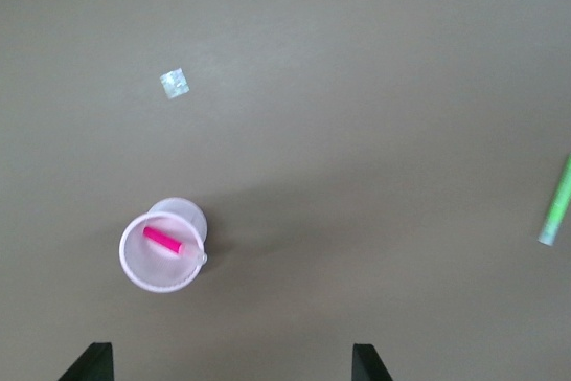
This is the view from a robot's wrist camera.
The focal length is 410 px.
Query: How far in front of the tool tip does the small scrap @ (x=174, y=83) sit along the tool axis, ignoring sideways offset?
1. 522 millimetres
2. 347 millimetres
3. 231 millimetres
4. 785 millimetres
Result: 2
Query: You're looking through the wrist camera. How would you move to aim straight at the pink cup @ (x=181, y=217)?
1. 75 millimetres left, 18 millimetres up
2. 75 millimetres right, 18 millimetres up
Result: 1
Query: Should the TCP slide left or right to align with the small scrap @ (x=174, y=83)?
1. right
2. left
Result: 2
Query: Tell me the distance from the camera to the pink cup @ (x=181, y=217).
1. 434 millimetres
2. 215 millimetres
Result: 1
